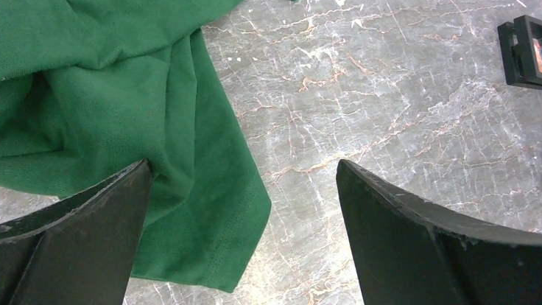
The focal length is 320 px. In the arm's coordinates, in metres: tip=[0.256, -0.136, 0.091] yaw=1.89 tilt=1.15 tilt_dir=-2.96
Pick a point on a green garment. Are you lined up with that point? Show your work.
Green garment: pixel (76, 91)
Going straight down, the gripper lands at: (214, 180)
Gap right in the picture ≈ -0.079 m
Gap up in the picture ≈ 0.038 m
Picture right, in the arm's axes = (cos(yaw), sin(yaw)) = (cos(1.89), sin(1.89)) = (-0.314, 0.949)
Picture up, in the arm's axes = (-sin(yaw), cos(yaw)) = (-0.949, -0.314)
Move = gap right × picture right + gap up × picture up = -0.079 × (-0.314, 0.949) + 0.038 × (-0.949, -0.314) = (-0.011, -0.087) m
Goal = tip + move = (0.256, -0.136) + (-0.011, -0.087) = (0.245, -0.223) m
Length of the move = √((-0.011)² + (-0.087)²) = 0.088 m
Lined up (within 0.02 m)? 0.088 ≥ 0.02, so no
